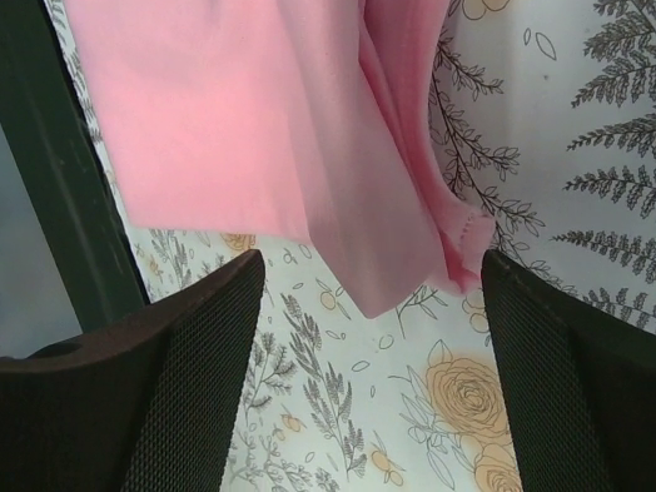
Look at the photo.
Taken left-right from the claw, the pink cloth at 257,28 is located 0.039m left.
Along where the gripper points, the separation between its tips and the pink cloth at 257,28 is 0.070m.
